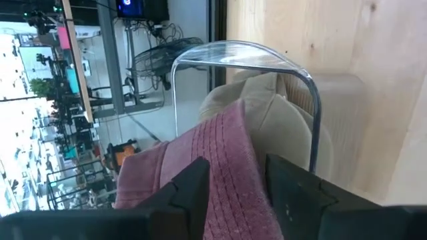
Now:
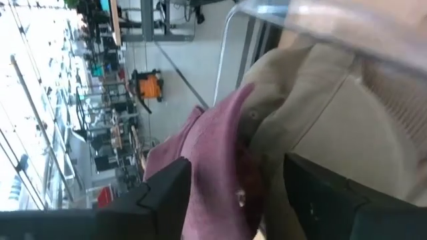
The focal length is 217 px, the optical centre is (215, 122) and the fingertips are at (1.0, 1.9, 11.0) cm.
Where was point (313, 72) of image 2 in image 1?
[250, 97]
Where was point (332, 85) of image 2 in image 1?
[265, 104]
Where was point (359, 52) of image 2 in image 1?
[280, 76]
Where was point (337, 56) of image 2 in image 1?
[264, 83]
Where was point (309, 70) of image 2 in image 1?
[247, 96]
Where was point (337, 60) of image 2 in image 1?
[266, 85]
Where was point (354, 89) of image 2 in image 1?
[282, 103]
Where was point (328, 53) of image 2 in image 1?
[257, 82]
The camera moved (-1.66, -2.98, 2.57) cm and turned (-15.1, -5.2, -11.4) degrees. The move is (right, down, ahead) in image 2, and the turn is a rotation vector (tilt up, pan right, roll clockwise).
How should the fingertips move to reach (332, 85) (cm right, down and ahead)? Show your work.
In image 1: (265, 104)
Lens distortion: small
Corrected for the turn = (265, 104) rotated by (15.1, 5.2, 11.4) degrees = (298, 56)
Parallax in x = 298 − 332 = -34 px
Pixels from centre = 298 − 215 = 83 px
Depth = (focal length × move right − pixels from centre × move ahead) ÷ parallax = (217 × (-1.66) − 83 × 2.57) ÷ (-34) = (-360.22 − 213.31) ÷ (-34) = -573.53 ÷ (-34) = 16.9 cm
Right of the camera = (x − centre x) × depth ÷ focal length = (332 − 215) × 16.9 ÷ 217 = 9.1 cm
Down from the camera = (y − centre y) × depth ÷ focal length = (85 − 122) × 16.9 ÷ 217 = -2.9 cm
Offset = (right, down, depth) − fingertips = (9.1, -2.9, 16.9) − (1.0, 1.9, 11.0) = (8.1, -4.8, 5.9) cm
Between the fingers? no
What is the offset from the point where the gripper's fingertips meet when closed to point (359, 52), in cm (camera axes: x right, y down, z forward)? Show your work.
In image 1: (280, 76)
Lens distortion: small
Corrected for the turn = (280, 76) rotated by (15.1, 5.2, 11.4) degrees = (324, 27)
Parallax in x = 324 − 359 = -35 px
Pixels from centre = 324 − 215 = 109 px
Depth = (focal length × move right − pixels from centre × move ahead) ÷ parallax = (217 × (-1.66) − 109 × 2.57) ÷ (-35) = (-360.22 − 280.13) ÷ (-35) = -640.35 ÷ (-35) = 18.3 cm
Right of the camera ≈ 12.4 cm
Down from the camera ≈ -6.0 cm
Offset = (right, down, depth) − fingertips = (12.4, -6.0, 18.3) − (1.0, 1.9, 11.0) = (11.4, -7.9, 7.3) cm
Between the fingers? no
